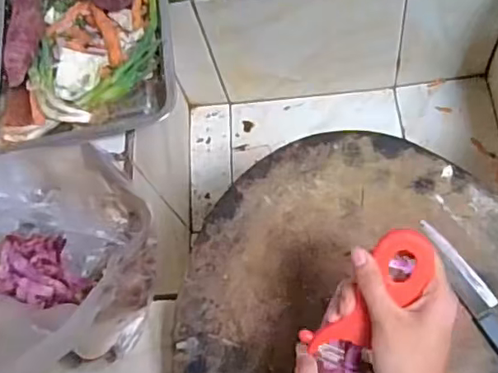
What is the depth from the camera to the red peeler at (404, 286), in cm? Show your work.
Edges: (421, 233), (314, 355)
True span across the line of sight ≈ 11.1 cm
Apparent span = √((421 - 314)² + (355 - 233)²) = 162 px
Focal length ≈ 560 px
Distance = focal length × true span / apparent span = 560 × 11.1 / 162 = 38.4 cm
